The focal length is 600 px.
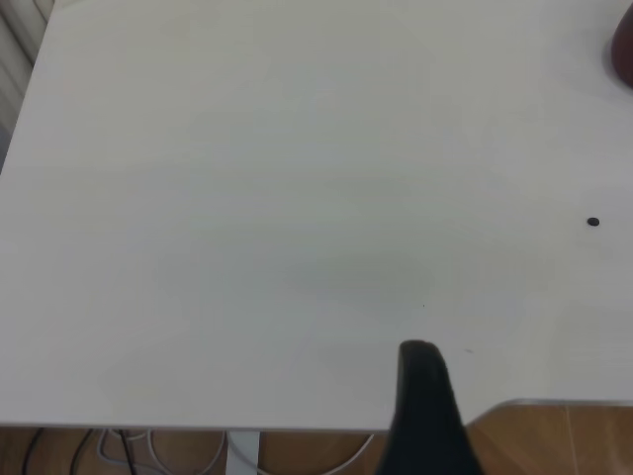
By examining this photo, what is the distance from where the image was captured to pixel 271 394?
1.510 feet

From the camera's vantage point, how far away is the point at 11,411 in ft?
1.526

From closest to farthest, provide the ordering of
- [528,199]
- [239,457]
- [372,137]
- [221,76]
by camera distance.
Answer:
[528,199] → [372,137] → [221,76] → [239,457]

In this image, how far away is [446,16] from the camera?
62.8cm

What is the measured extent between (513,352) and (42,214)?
1.365 feet

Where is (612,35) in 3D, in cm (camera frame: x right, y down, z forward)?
(28.7, -20.8, 60.7)

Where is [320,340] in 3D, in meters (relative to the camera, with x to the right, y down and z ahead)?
(-0.002, 0.076, 0.477)

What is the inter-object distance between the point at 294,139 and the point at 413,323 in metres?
0.208

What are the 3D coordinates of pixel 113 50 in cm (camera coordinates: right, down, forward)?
(-21.5, -19.9, 62.6)

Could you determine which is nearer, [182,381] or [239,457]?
[182,381]

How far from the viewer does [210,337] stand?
19.00 inches

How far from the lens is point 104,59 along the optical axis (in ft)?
2.038

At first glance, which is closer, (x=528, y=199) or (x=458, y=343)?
(x=458, y=343)

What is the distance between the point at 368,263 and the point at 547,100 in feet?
0.787

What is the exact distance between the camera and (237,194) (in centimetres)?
54.2

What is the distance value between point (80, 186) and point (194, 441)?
93.1 centimetres

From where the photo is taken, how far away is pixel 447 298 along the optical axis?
48.8cm

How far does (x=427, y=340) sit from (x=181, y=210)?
0.791ft

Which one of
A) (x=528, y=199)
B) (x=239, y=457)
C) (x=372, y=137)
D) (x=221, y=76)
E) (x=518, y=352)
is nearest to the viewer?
(x=518, y=352)

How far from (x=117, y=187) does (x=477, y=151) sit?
32.8 cm

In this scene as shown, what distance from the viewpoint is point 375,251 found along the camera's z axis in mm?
510

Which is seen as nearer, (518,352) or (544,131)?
(518,352)

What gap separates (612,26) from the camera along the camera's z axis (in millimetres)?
613
